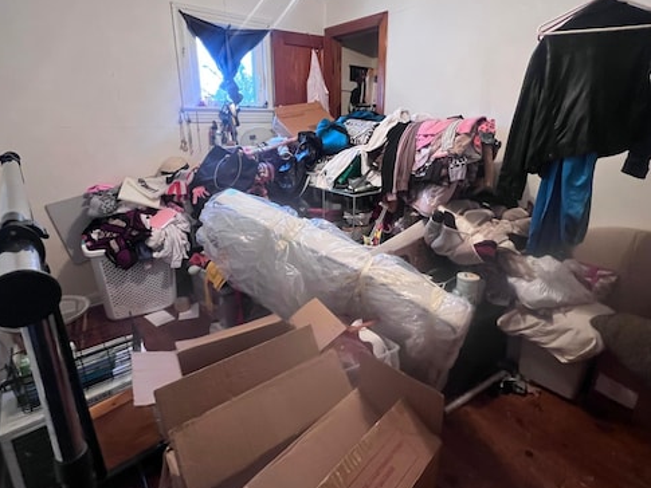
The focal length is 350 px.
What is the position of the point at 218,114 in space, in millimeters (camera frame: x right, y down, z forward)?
(-955, -1173, 3093)

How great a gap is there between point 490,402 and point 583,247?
1.03 m

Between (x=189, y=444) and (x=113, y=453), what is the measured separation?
734 millimetres

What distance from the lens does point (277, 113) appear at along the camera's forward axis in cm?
334

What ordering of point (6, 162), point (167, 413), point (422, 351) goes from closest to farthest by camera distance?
point (6, 162) < point (167, 413) < point (422, 351)

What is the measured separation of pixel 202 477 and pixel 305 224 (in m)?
0.98

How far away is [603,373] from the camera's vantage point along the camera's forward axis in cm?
163

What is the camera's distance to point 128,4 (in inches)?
97.9

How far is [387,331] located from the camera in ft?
4.25

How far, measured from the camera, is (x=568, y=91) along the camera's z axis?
4.66 ft

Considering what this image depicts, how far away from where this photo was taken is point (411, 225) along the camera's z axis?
2171mm

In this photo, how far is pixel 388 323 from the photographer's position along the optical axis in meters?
1.27

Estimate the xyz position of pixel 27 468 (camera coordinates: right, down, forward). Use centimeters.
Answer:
(-97, 73, 125)

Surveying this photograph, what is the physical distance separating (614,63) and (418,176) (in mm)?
1036

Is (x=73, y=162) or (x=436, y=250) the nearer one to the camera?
(x=436, y=250)

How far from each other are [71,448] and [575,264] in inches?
75.1

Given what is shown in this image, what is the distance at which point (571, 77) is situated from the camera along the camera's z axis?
141cm

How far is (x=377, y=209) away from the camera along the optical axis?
252cm

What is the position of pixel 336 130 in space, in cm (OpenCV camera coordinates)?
(10, -96, 285)

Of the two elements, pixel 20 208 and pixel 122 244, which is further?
pixel 122 244

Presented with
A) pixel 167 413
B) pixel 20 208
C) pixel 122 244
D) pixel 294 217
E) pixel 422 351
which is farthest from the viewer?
pixel 122 244

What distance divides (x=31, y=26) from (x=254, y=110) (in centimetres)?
163

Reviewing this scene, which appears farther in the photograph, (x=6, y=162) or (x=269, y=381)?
(x=269, y=381)
